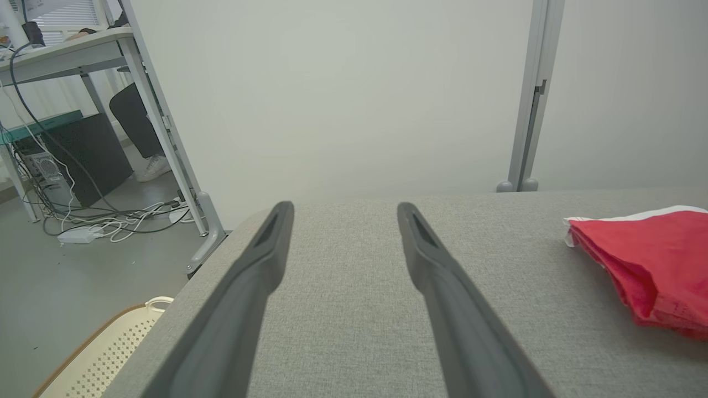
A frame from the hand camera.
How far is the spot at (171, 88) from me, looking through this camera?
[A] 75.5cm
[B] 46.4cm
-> A
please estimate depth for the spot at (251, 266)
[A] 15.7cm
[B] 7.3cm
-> B
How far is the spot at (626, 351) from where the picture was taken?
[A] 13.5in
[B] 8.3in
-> B
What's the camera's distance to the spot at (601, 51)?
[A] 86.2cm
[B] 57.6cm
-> B
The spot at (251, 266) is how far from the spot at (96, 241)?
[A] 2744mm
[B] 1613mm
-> B
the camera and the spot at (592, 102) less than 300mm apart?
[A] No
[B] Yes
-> A
